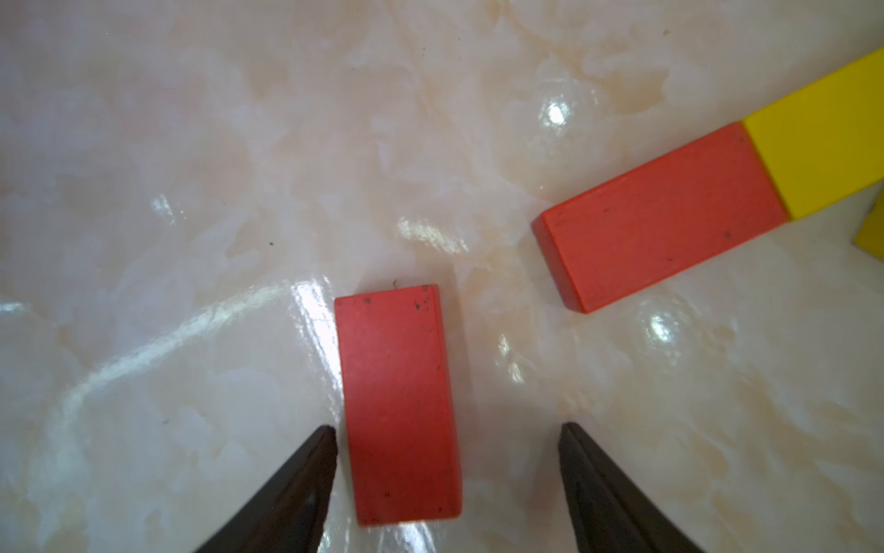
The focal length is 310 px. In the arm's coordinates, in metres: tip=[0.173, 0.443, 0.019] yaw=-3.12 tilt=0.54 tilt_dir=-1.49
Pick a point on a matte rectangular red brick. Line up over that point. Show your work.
Matte rectangular red brick: at (397, 402)
Where the gripper would land: (443, 446)
Gap right in the image ≈ -0.013 m
Gap up in the image ≈ 0.015 m
Image right, in the arm's axes = (cos(yaw), sin(yaw)) = (cos(-3.12), sin(-3.12)) = (-1.000, -0.022)
Image up, in the arm's axes = (-sin(yaw), cos(yaw)) = (0.022, -1.000)
Move = gap right · image right + gap up · image up = -0.013 · (-1.000, -0.022) + 0.015 · (0.022, -1.000) = (0.013, -0.015) m
Target = tip + move = (0.173, 0.443) + (0.013, -0.015) = (0.186, 0.428) m
Distance to move = √(0.013² + (-0.015)²) = 0.01985 m
Already lined up (within 0.02 m)? 0.01985 < 0.02, so yes
